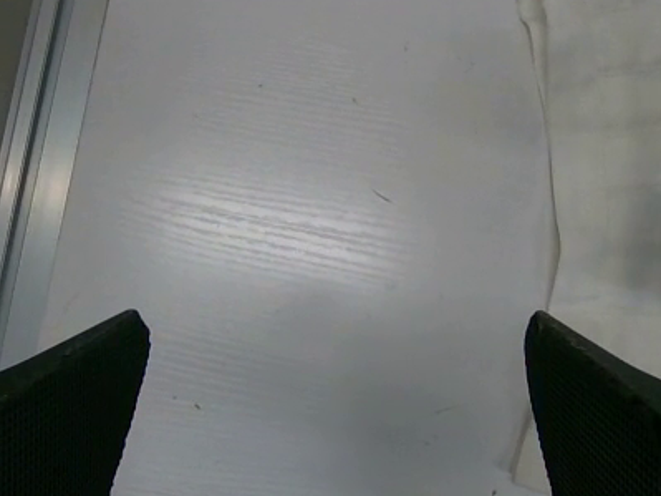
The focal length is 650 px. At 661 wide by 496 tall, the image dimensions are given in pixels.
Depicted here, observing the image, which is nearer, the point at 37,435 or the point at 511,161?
the point at 37,435

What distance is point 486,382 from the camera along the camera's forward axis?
0.374 metres

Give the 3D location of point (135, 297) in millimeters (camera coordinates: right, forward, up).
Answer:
(-110, 373, -28)

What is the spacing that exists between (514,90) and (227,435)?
261 mm

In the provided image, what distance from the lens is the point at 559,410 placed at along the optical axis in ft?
0.389

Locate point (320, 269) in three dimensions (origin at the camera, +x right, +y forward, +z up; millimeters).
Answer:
(-5, 376, -12)

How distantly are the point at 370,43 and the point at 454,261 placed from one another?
0.138 metres

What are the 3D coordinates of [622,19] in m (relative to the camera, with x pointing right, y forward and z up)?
(0.178, 0.388, 0.140)

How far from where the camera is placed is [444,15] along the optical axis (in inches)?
15.23

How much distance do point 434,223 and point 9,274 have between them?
0.810 feet

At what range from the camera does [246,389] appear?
14.61 inches

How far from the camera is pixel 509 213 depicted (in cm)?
38.0

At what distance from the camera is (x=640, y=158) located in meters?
0.383

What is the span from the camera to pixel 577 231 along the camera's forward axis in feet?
1.245

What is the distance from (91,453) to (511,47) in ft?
1.133

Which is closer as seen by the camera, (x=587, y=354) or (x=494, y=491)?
(x=587, y=354)

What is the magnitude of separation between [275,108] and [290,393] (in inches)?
6.48

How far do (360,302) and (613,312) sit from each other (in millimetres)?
150

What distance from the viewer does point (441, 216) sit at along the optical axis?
0.379 m

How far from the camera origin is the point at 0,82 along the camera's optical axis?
381 mm

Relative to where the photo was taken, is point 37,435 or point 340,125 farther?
point 340,125
